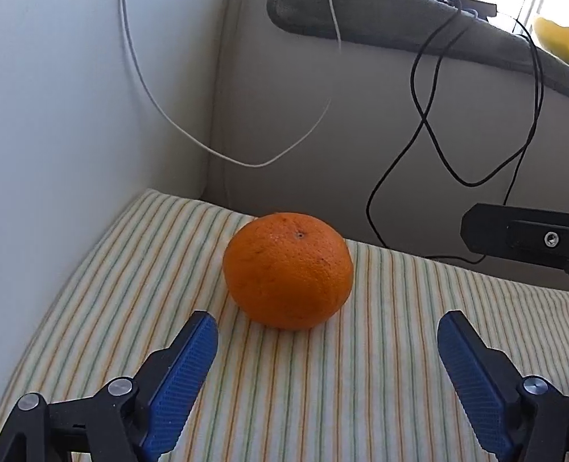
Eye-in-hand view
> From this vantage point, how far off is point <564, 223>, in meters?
0.085 meters
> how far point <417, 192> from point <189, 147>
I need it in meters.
0.285 meters
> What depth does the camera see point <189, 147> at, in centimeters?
36.2 centimeters
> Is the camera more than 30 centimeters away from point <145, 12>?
no
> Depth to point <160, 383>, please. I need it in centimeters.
7.6 centimeters
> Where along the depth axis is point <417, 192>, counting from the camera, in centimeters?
42.5 centimeters
